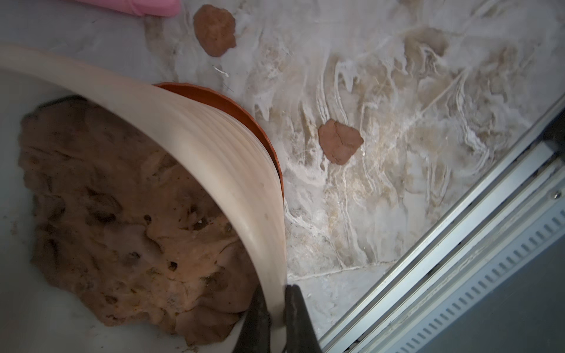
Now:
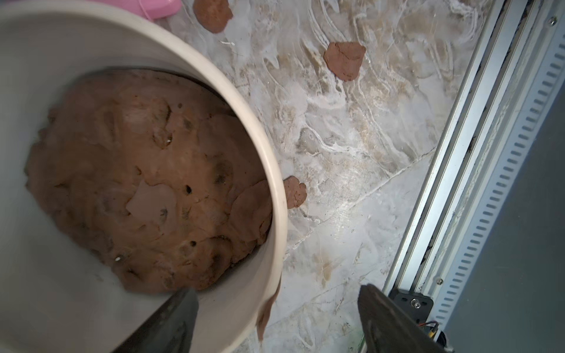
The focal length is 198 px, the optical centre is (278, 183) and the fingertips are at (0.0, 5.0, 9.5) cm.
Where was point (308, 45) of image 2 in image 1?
[307, 111]
